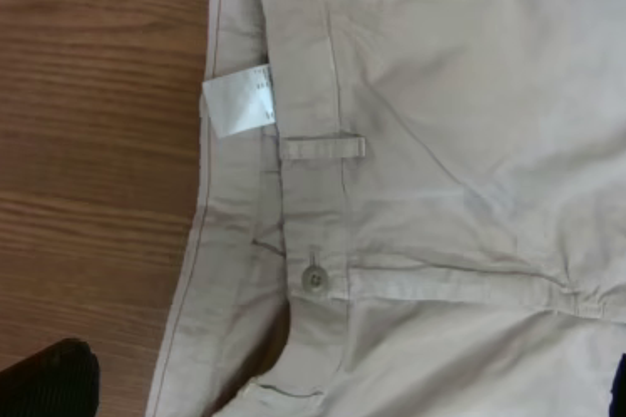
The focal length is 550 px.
Tell me the width of the white label at (240, 96) in the real world.
[A] 21 millimeters
[B] 62 millimeters
[C] 43 millimeters
[D] 30 millimeters
Answer: C
So how far away from us is the button at (313, 278) in this picture?
[A] 795 millimeters
[B] 368 millimeters
Answer: B
Please report the distance between the lens and the white label at (240, 96).
[A] 205 millimeters
[B] 1025 millimeters
[C] 599 millimeters
[D] 350 millimeters
Answer: D
